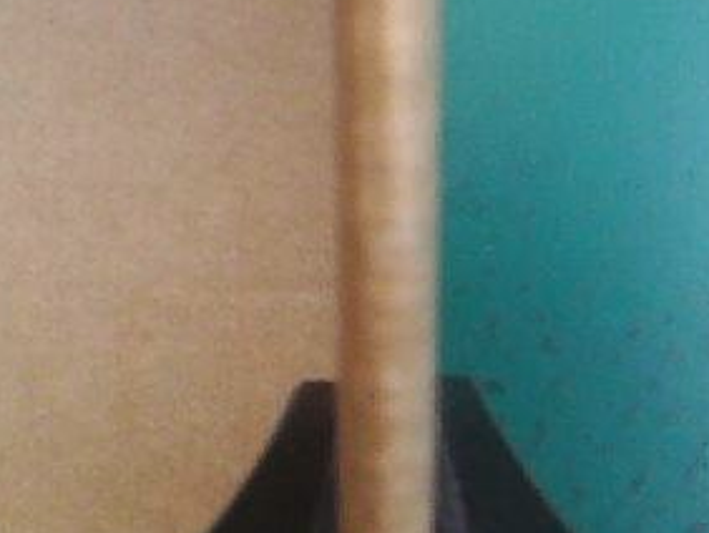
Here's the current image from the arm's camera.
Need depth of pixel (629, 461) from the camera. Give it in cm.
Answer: 26.4 centimeters.
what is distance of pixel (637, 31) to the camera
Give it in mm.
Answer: 284 millimeters.
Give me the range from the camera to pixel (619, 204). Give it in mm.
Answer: 277 millimeters.
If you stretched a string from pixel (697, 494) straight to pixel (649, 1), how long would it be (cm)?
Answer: 11.1 centimeters.
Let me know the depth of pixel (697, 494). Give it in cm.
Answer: 25.8 centimeters.
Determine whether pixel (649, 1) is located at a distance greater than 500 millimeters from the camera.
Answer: Nope.
